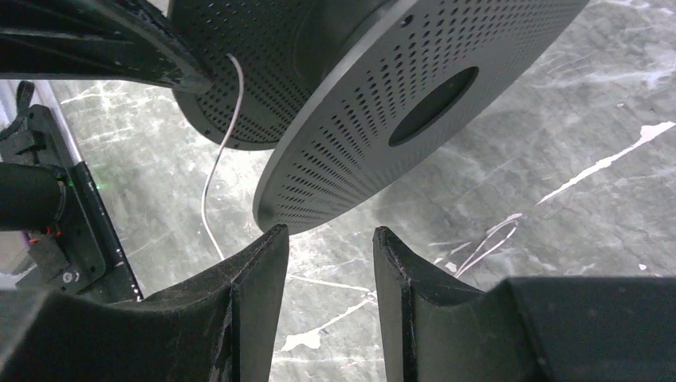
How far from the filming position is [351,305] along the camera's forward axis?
0.273 meters

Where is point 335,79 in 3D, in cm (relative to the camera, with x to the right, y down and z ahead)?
(-0.2, -3.0, 9.3)

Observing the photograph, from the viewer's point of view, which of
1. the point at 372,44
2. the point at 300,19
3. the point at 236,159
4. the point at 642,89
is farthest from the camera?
the point at 236,159

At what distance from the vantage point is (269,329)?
11.0cm

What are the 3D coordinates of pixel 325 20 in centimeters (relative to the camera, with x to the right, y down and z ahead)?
(-0.8, -7.5, 15.4)

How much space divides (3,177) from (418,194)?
347 millimetres

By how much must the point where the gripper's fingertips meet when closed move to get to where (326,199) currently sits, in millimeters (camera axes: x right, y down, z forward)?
(-2, -14, 8)

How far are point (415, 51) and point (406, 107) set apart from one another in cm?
3.3

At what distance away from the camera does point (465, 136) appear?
26.2cm

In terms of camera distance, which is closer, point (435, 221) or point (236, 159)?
point (435, 221)

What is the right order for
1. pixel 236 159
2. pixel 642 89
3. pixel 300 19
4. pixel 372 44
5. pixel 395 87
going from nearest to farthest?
pixel 372 44 → pixel 395 87 → pixel 300 19 → pixel 642 89 → pixel 236 159

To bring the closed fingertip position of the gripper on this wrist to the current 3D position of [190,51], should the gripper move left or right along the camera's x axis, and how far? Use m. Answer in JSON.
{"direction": "left", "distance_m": 0.046}

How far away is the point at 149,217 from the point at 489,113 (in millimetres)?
313

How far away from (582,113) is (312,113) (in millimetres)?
233

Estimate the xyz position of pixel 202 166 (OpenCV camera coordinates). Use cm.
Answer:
(-13.0, -2.1, 31.6)

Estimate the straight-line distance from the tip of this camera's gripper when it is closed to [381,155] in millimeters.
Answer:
42

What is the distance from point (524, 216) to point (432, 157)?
0.256ft

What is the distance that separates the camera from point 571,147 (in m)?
0.244

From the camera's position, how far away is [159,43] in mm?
103

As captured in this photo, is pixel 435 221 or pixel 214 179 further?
pixel 214 179

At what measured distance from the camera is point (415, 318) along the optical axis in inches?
2.50

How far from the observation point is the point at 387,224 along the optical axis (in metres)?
0.271

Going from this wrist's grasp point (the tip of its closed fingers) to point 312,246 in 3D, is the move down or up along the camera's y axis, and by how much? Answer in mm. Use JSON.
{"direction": "down", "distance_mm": 28}

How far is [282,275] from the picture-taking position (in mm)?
135

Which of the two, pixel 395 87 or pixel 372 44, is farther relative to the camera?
pixel 395 87

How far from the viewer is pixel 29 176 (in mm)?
310

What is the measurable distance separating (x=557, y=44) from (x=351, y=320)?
0.259 meters
